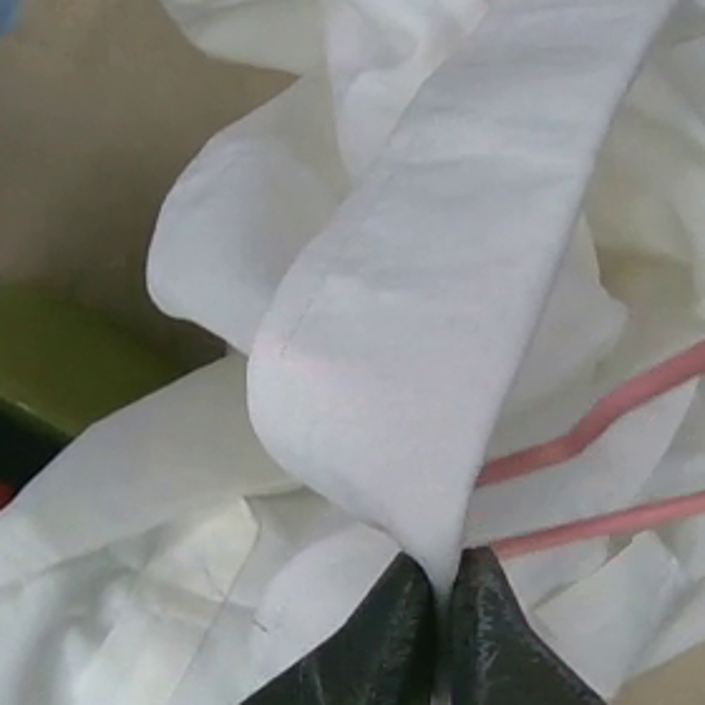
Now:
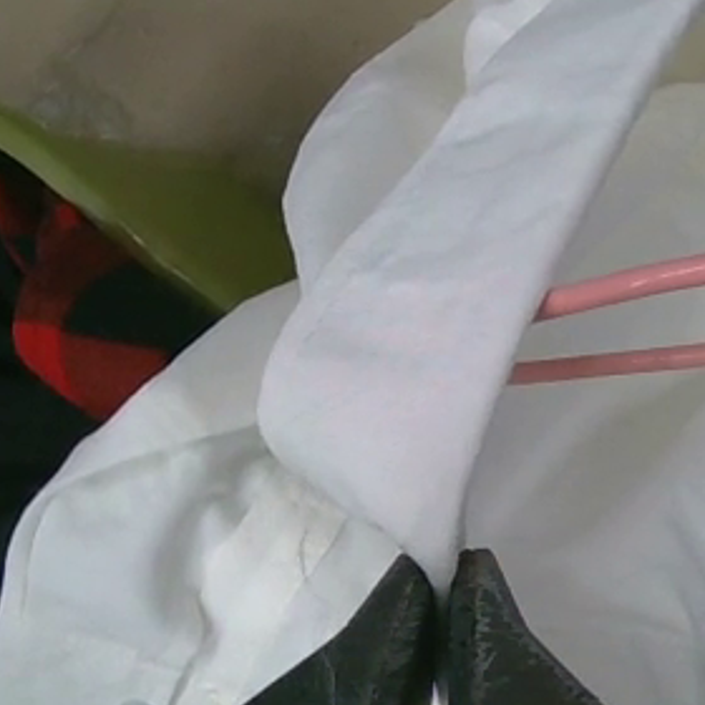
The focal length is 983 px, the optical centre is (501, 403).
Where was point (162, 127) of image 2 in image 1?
[2, 260]
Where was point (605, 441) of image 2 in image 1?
hidden
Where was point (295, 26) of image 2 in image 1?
[128, 153]
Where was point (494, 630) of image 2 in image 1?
on the gripper
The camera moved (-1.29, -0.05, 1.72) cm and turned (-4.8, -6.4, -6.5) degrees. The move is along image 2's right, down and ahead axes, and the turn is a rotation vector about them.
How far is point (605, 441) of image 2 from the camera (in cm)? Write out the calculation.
In image 1: hidden, so can't triangulate
Estimated depth: about 22.1 cm
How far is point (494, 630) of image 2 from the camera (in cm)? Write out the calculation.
In image 1: it moves with the camera, so can't triangulate
Estimated depth: about 10.6 cm
